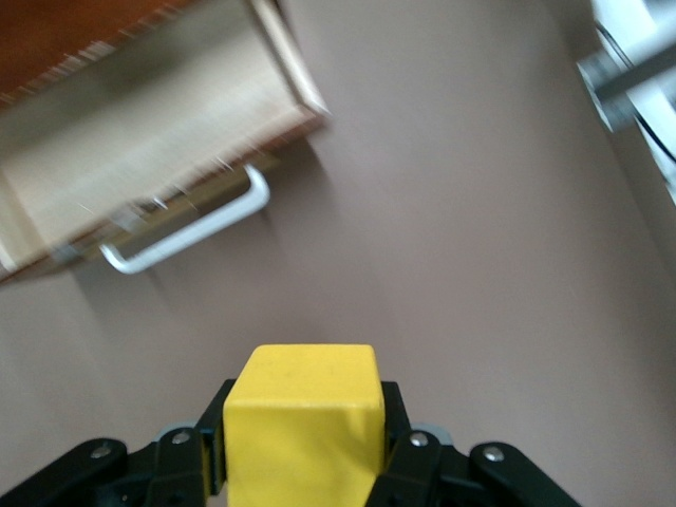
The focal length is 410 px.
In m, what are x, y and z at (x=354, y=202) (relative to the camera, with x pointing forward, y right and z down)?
(0.522, 0.017, -0.067)

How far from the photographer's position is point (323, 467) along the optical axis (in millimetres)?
123

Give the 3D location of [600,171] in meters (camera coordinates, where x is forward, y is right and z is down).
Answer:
(0.518, 0.332, -0.107)

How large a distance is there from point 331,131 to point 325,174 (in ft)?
0.18

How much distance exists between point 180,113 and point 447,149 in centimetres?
31.6

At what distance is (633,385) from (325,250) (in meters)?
0.44

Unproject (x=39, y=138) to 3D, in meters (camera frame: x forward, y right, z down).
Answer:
(0.404, -0.300, -0.116)

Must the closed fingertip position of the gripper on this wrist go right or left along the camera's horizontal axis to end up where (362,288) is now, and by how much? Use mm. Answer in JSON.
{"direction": "right", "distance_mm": 39}

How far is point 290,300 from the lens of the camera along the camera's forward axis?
53.0 cm

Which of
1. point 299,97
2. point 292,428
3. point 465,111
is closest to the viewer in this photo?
point 292,428

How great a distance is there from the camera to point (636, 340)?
53.1cm

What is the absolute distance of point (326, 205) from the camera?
52.2 cm

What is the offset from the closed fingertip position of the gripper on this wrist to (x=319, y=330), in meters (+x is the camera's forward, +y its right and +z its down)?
(0.368, -0.017, 0.038)

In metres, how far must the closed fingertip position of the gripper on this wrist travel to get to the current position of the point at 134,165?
0.34

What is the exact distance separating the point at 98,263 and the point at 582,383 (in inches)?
25.69

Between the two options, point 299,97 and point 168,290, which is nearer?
point 299,97

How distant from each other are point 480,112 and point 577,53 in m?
0.14

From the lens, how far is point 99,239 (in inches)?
14.02

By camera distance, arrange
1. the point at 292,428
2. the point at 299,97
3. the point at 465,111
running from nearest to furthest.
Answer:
1. the point at 292,428
2. the point at 299,97
3. the point at 465,111

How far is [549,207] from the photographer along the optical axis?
1.714 feet

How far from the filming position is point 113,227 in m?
0.35

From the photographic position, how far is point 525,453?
0.54 m

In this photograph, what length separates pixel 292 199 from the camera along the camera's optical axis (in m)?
0.52

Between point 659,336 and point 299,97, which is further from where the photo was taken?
point 659,336

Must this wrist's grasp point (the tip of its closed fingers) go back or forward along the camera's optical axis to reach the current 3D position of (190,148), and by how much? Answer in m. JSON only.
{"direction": "forward", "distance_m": 0.239}

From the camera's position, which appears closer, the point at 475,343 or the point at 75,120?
the point at 75,120

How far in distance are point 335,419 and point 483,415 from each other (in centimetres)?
48.6
